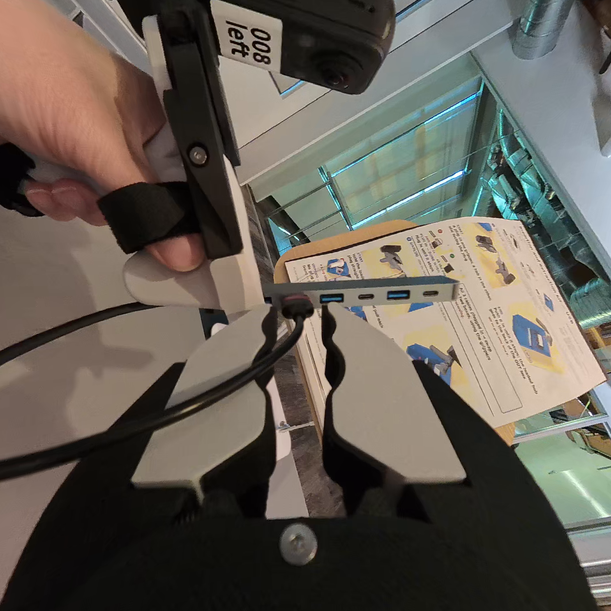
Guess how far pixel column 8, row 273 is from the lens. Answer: about 24.9 centimeters
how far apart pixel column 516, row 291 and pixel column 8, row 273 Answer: about 57.0 centimeters
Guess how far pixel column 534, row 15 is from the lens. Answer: about 246.1 centimeters
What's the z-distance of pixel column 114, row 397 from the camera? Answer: about 28.4 centimeters
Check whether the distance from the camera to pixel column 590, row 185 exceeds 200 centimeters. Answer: yes
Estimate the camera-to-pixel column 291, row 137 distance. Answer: about 326.2 centimeters
